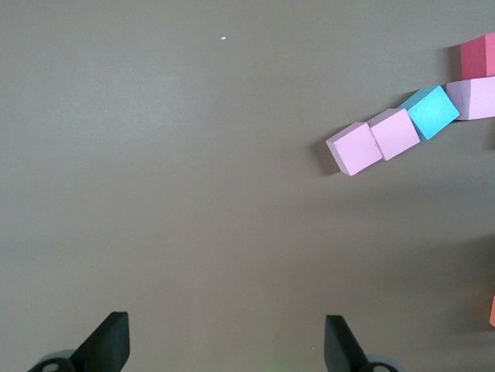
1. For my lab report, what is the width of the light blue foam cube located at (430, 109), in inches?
2.5 inches
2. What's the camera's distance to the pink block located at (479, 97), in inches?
Its depth is about 20.1 inches.
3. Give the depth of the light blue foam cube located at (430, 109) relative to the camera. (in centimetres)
About 51.7 centimetres.
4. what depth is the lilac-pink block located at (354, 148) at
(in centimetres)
Somewhere near 53.0 centimetres.
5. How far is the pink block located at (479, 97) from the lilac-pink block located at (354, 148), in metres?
About 0.202 metres.
